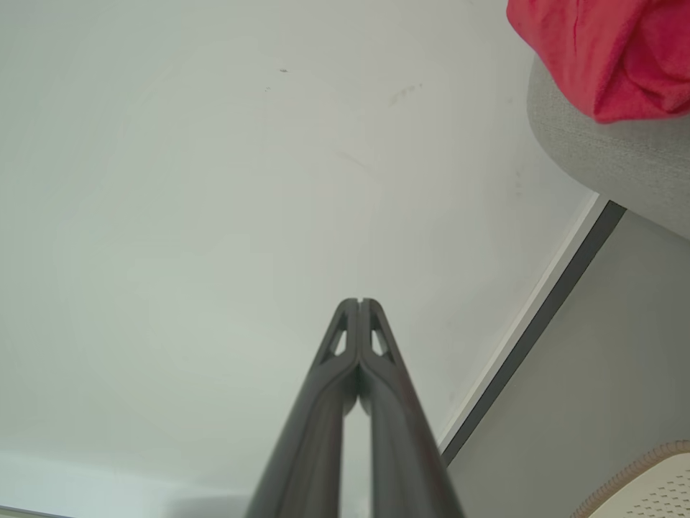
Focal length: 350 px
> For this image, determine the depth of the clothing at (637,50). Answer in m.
0.159 metres
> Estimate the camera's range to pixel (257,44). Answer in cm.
48.3 centimetres
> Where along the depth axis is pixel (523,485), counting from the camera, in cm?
62.6 centimetres
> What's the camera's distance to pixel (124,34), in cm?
47.7 centimetres
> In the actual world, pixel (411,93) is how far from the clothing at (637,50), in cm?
37.3 centimetres
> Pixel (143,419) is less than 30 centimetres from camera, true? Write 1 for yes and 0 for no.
0
